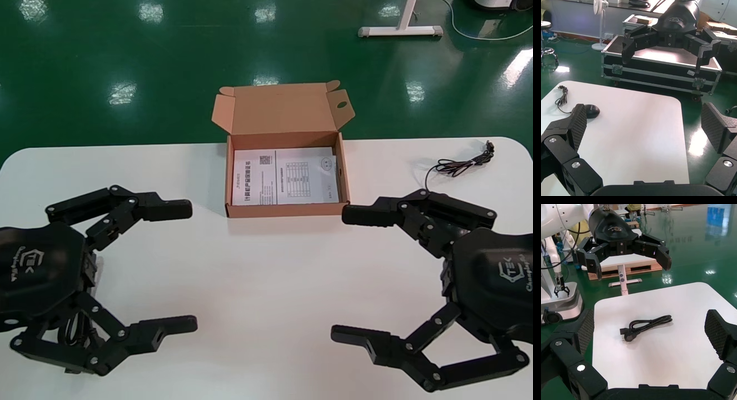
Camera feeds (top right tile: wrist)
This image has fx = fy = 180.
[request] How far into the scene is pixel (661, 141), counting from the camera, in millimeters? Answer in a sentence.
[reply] Seen from the camera, pixel (661, 141) lies at a depth of 613mm.
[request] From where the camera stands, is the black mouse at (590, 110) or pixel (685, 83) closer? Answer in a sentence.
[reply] Between the black mouse at (590, 110) and pixel (685, 83), the one more in the foreground is the black mouse at (590, 110).
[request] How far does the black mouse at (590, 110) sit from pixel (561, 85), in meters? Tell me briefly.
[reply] Straight-line distance, pixel (561, 85) to the black mouse at (590, 110): 0.272m.
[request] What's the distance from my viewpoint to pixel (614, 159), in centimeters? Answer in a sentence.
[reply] Pixel (614, 159) has a depth from the camera of 53.5cm.
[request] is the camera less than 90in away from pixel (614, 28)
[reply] Nope
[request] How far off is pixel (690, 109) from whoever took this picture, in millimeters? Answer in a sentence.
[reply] From the viewpoint of this photo, pixel (690, 109) is 2059mm away.
